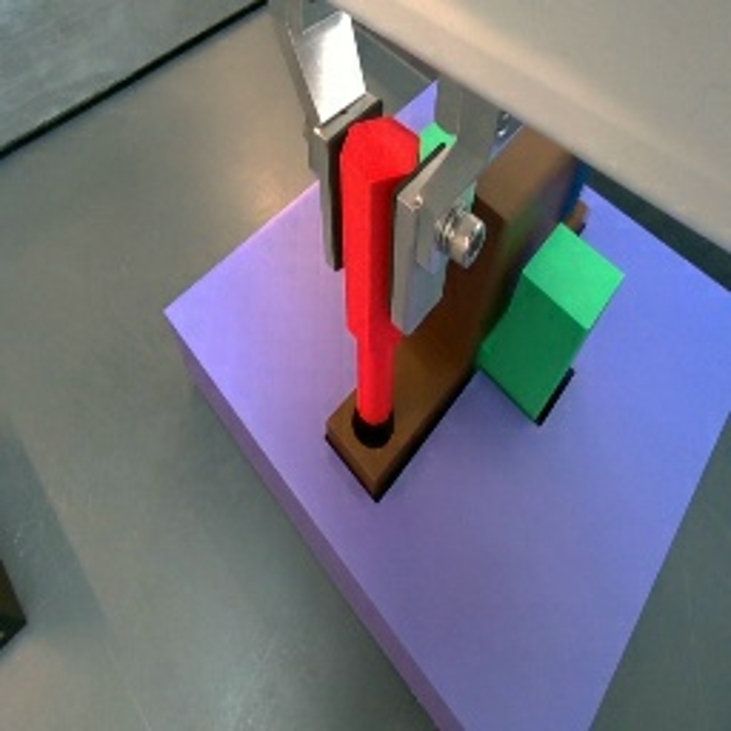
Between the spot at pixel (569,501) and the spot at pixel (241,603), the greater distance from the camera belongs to the spot at pixel (241,603).
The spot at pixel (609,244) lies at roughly 25.6 centimetres from the camera.
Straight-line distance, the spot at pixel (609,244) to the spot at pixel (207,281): 22.8 centimetres.
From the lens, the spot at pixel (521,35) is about 6.7 centimetres away.
